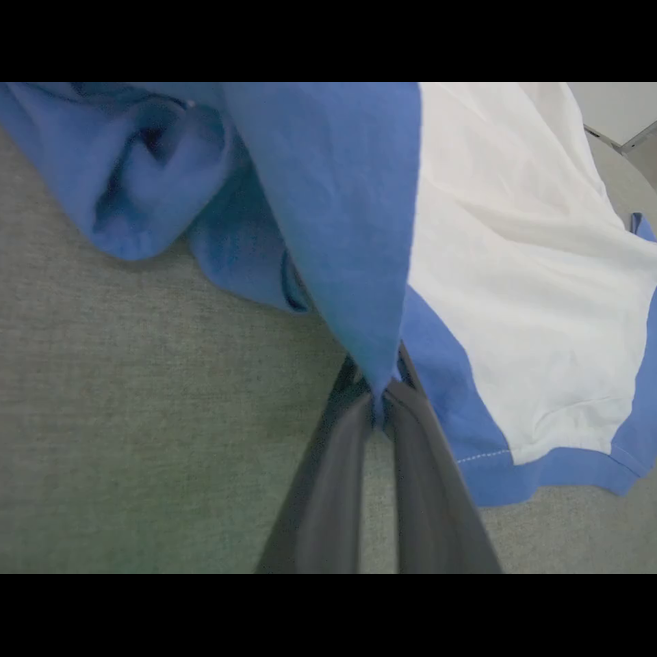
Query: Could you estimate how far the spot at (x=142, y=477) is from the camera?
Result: about 10.2 cm
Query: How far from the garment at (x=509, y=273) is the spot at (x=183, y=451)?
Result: about 18.3 cm
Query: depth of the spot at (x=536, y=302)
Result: about 19.4 cm
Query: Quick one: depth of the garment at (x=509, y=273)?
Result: about 18.7 cm
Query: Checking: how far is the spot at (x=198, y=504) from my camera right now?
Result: about 10.5 cm
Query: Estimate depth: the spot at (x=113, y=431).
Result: about 10.2 cm
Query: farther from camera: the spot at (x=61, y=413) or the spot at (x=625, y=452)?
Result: the spot at (x=625, y=452)
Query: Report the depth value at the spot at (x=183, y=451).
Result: about 10.7 cm
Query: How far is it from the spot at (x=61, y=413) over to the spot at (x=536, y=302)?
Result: about 22.5 cm
